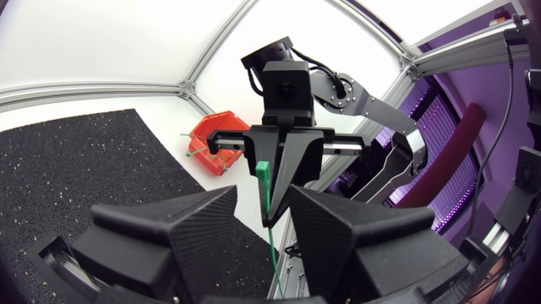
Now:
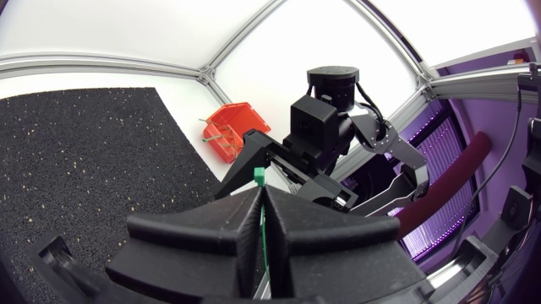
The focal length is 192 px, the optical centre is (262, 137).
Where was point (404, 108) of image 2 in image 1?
[391, 91]
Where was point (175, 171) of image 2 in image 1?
[162, 191]
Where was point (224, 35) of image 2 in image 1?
[198, 46]
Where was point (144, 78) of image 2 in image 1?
[123, 101]
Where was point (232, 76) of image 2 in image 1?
[212, 87]
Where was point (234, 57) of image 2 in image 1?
[212, 68]
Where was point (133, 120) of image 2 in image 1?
[114, 143]
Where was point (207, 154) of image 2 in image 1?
[195, 169]
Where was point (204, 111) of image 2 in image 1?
[187, 126]
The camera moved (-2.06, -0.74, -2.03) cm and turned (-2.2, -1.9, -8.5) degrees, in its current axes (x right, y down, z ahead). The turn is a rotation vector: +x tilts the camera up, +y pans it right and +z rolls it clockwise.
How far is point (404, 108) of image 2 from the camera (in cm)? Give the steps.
Match in image 1: (391, 91)
Lens distortion: too large to triangulate
Depth ≈ 61.1 cm
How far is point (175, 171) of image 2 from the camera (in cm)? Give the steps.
Match in image 1: (162, 191)
Lens distortion: too large to triangulate
Depth ≈ 39.3 cm
